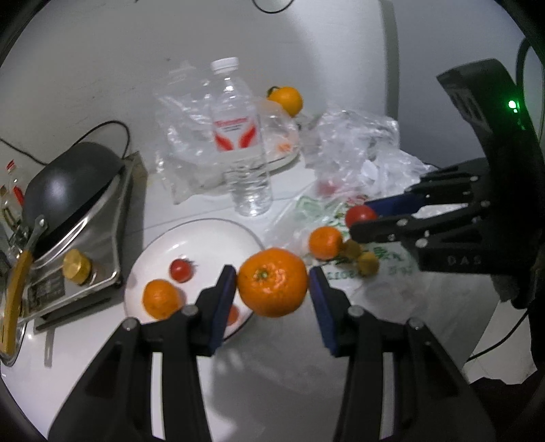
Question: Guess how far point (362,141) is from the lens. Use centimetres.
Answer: Roughly 27.9 centimetres from the viewpoint.

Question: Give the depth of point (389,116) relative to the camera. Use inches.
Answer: The camera is 30.9 inches from point (389,116).

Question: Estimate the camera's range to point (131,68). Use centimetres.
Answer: Its depth is about 33.8 centimetres.

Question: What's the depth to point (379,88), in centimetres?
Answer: 67.6 centimetres.

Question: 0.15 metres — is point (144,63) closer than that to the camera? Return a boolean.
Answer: False

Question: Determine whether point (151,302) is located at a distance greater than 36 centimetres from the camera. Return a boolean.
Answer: False

